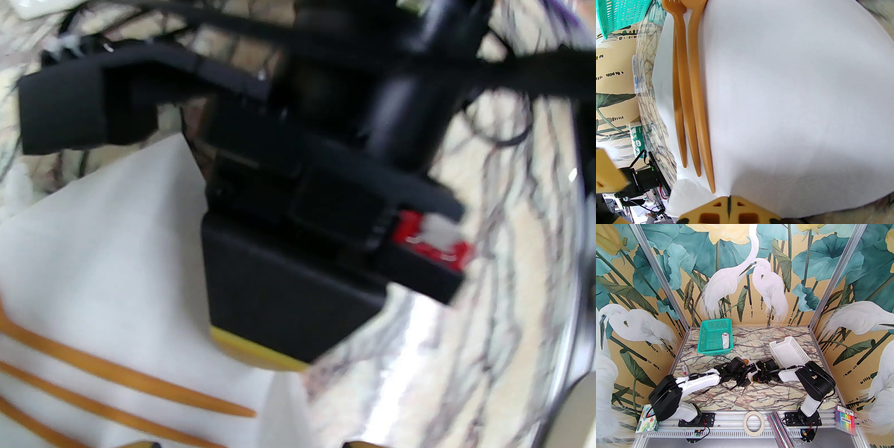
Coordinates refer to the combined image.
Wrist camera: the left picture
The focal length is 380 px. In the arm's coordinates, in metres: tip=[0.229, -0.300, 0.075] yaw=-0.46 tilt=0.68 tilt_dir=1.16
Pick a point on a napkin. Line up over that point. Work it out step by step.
Napkin: at (110, 249)
Spot straight below the gripper: (238, 410)
Gap right in the picture ≈ -0.060 m
Gap up in the picture ≈ 0.071 m
Picture right, in the arm's axes = (cos(yaw), sin(yaw)) = (cos(-0.46), sin(-0.46)) = (0.896, -0.444)
Picture up, in the arm's axes = (-sin(yaw), cos(yaw)) = (0.444, 0.896)
Move = gap right * picture right + gap up * picture up = -0.060 * (0.896, -0.444) + 0.071 * (0.444, 0.896) = (-0.022, 0.090) m
Goal = tip + move = (0.229, -0.300) + (-0.022, 0.090) = (0.207, -0.210) m
Distance to move = sqrt((-0.022)^2 + 0.090^2) = 0.093 m
Lined up before the move (within 0.02 m)? 0.093 >= 0.02, so no
